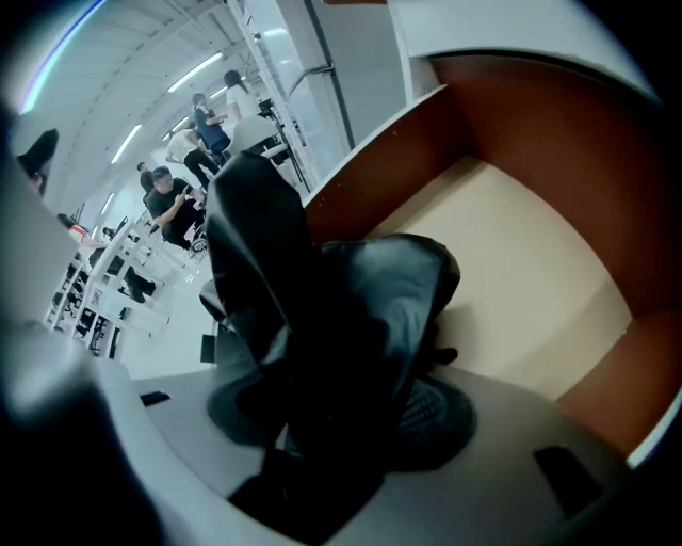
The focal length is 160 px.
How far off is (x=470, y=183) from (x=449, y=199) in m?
0.036

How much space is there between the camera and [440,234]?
0.156 metres

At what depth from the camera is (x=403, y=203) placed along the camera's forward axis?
199mm

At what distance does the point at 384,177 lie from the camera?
166mm

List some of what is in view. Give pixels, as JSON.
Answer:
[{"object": "bunched umbrella fabric", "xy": [353, 309]}]

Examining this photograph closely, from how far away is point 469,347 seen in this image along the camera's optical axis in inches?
4.22

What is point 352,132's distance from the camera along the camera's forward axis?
0.286m

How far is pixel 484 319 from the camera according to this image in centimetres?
10.9

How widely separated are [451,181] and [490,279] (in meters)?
0.130

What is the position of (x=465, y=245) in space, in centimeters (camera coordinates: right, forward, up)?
(12.3, 13.8, 2.7)

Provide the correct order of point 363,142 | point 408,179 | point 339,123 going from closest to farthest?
1. point 363,142
2. point 408,179
3. point 339,123

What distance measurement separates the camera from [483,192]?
0.451 ft

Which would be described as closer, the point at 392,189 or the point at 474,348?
the point at 474,348

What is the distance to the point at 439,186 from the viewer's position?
0.562 ft

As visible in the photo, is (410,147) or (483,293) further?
(410,147)

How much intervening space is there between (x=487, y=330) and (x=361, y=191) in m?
0.187

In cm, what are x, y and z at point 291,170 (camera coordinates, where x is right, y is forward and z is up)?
(-52.2, 141.8, 103.4)

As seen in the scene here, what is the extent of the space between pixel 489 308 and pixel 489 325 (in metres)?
0.015
